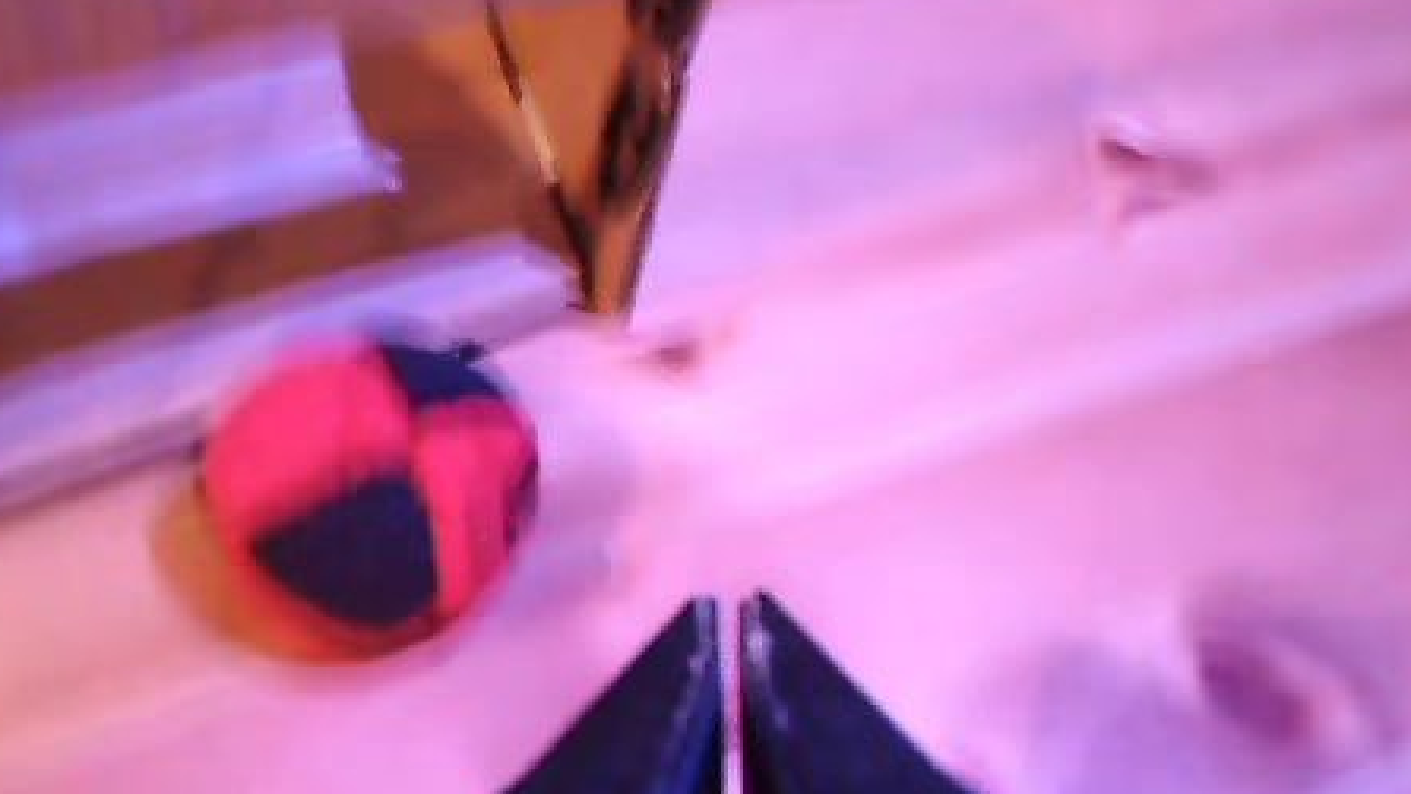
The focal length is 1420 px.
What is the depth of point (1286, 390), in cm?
33.7
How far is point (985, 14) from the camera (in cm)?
40.2
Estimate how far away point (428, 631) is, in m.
0.250
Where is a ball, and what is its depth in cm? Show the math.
Pixel: (368, 472)
Edge pixels: (224, 542), (533, 439)
Span in the image = sqrt((533 - 224)^2 + (542 - 439)^2) = 326 px
True span: about 5.5 cm
Distance from the camera = focal length * true span / span in the image = 1420 * 5.5 / 326 = 24.0 cm
